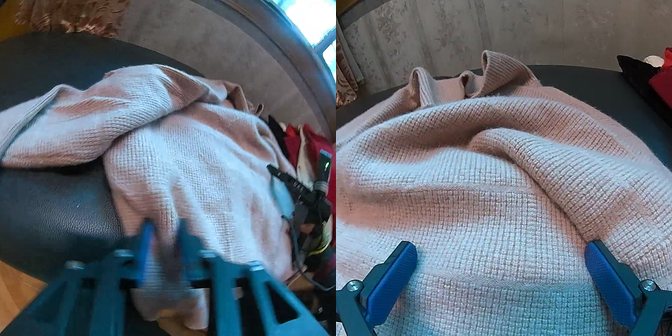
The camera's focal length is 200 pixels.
the surface at <474, 19> distance from lens: 40.5 cm
the pink sweater at <500, 182> observed depth: 12.4 cm
depth to the surface at <547, 121>: 14.8 cm
the surface at <638, 56>–the pink sweater at <500, 182> distance: 55.0 cm
